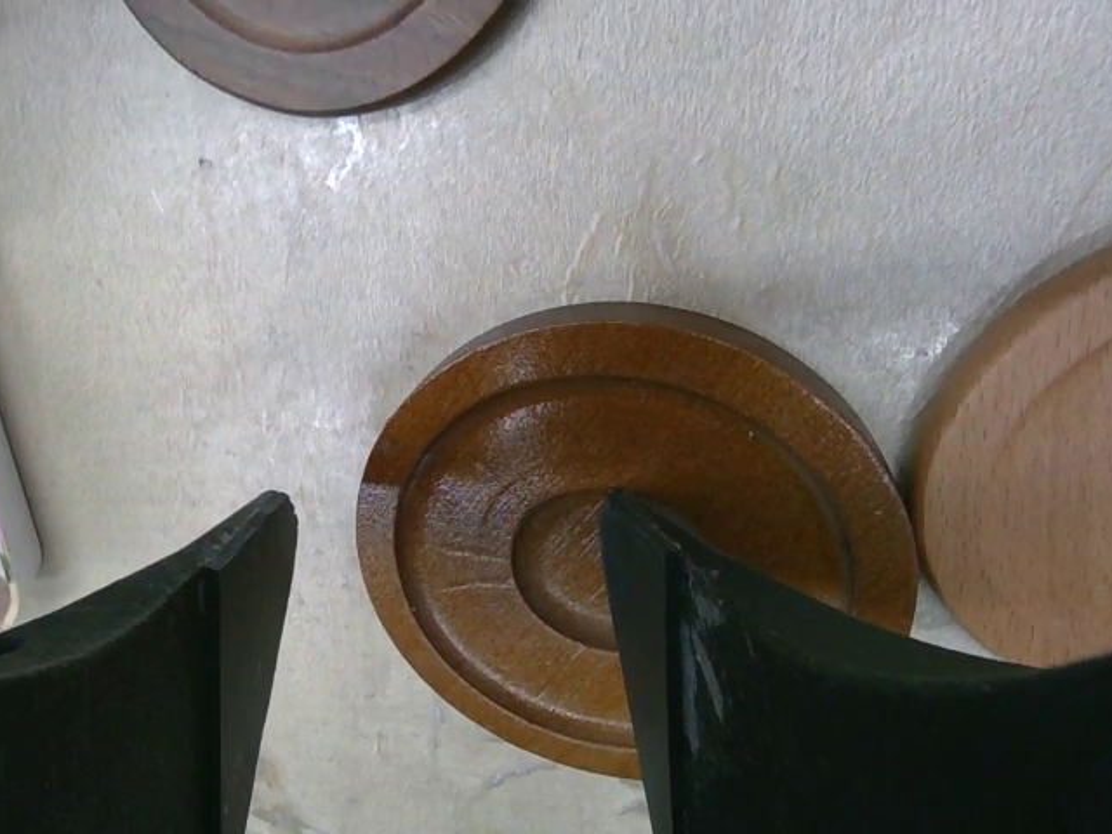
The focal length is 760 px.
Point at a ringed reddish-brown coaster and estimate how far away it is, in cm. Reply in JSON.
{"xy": [602, 398], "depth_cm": 13.5}
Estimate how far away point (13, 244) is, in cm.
17.3
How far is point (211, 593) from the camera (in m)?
0.098
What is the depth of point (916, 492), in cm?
13.3
